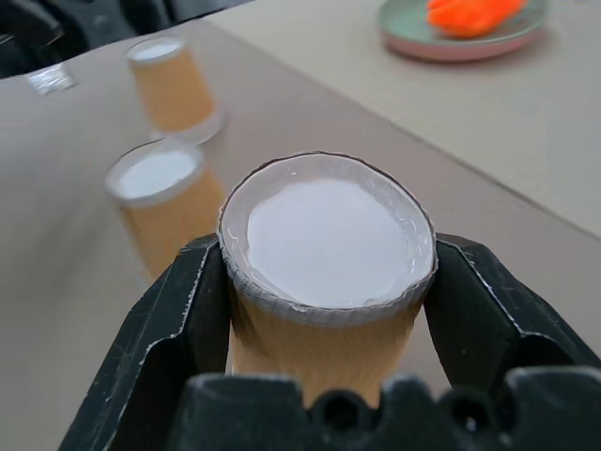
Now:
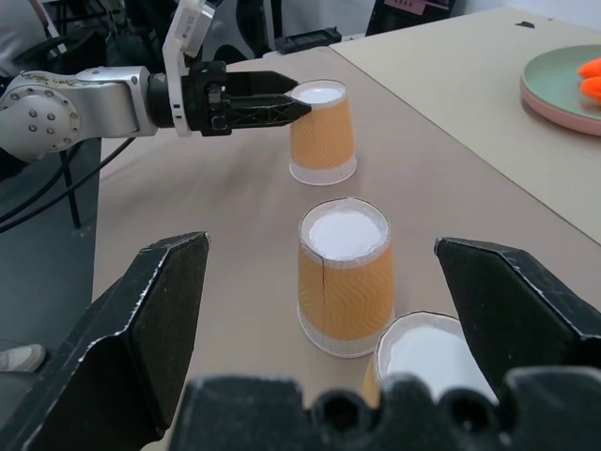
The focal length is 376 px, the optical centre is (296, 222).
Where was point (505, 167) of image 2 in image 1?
[365, 102]
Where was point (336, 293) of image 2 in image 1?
[160, 231]
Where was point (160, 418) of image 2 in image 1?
on the gripper
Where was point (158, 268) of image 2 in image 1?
on the gripper
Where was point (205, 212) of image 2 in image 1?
[62, 194]
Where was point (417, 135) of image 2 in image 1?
[284, 87]
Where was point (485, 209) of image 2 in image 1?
[345, 141]
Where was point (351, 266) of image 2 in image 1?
[163, 197]
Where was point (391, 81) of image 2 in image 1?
[262, 42]
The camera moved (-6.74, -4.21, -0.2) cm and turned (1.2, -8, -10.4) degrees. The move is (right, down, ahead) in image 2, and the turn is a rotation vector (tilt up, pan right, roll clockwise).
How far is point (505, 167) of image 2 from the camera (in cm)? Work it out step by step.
In image 1: (365, 102)
Lens distortion: small
With the camera's turn undone = (365, 102) rotated by (-1.2, 8, 10.4) degrees = (441, 126)
Parallax in x = 441 - 505 = -64 px
Pixels from centre = 441 - 296 = 145 px
Depth = (focal length · move right - pixels from centre · move ahead) / parallax = (376 · (-6.74) - 145 · (-0.2)) / (-64) = (-2534.24 - (-29)) / (-64) = -2505.24 / (-64) = 39.1 cm
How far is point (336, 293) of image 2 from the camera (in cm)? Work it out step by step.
In image 1: (160, 231)
Lens distortion: small
With the camera's turn undone = (160, 231) rotated by (-1.2, 8, 10.4) degrees = (216, 219)
Parallax in x = 216 - 336 = -120 px
Pixels from centre = 216 - 296 = -80 px
Depth = (focal length · move right - pixels from centre · move ahead) / parallax = (376 · (-6.74) - (-80) · (-0.2)) / (-120) = (-2534.24 - 16) / (-120) = -2550.24 / (-120) = 21.3 cm
